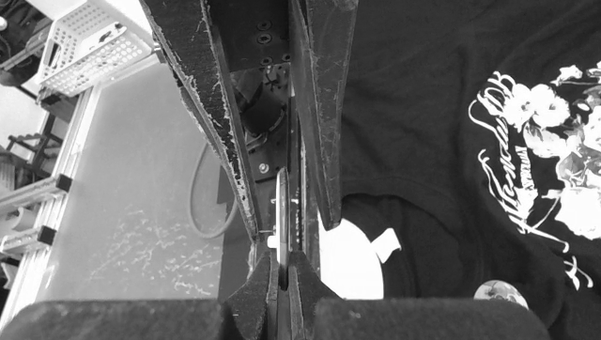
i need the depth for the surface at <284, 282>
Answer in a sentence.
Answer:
The surface at <284, 282> sits about 127 mm away.
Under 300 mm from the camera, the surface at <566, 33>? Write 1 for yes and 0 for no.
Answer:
0
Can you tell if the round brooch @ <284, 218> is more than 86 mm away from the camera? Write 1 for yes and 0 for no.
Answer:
1
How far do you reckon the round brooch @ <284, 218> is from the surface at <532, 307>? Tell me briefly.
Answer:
Estimated: 103 mm.
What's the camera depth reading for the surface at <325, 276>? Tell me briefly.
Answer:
Around 453 mm.
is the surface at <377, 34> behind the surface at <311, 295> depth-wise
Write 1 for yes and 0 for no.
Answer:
1
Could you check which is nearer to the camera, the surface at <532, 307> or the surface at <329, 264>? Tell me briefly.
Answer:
the surface at <532, 307>
